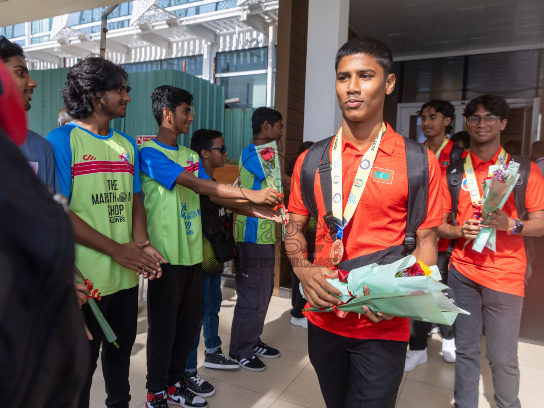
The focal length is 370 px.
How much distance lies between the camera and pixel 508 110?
2.56 m

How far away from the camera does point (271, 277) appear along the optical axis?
132 inches

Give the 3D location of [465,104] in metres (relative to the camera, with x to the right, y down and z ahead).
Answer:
(4.38, -2.26, 8.45)

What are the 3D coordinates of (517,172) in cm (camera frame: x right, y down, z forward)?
(156, -20, 237)

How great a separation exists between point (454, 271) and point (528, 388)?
1428 mm

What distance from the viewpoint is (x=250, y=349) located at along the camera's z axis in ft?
10.8

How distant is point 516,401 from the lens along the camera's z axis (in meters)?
2.49

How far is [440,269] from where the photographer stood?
348 cm

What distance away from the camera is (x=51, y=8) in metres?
6.67

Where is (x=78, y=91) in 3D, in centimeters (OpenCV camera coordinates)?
(-106, -62, 206)

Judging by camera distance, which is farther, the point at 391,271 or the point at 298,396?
the point at 298,396

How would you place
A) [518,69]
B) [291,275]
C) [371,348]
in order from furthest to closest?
[518,69] > [291,275] > [371,348]

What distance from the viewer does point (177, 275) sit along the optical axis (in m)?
2.47

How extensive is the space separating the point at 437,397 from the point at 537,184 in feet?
5.77

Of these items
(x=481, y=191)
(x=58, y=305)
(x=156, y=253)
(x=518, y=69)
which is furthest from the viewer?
(x=518, y=69)

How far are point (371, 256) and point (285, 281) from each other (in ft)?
12.7

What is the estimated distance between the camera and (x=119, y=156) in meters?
2.14

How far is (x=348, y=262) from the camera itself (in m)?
1.61

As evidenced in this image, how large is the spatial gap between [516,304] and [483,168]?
93cm

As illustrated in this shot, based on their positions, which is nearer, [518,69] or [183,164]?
[183,164]

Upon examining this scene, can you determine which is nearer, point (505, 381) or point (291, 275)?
point (505, 381)

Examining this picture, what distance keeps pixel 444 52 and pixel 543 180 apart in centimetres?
710

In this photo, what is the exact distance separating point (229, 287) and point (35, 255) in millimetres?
5201
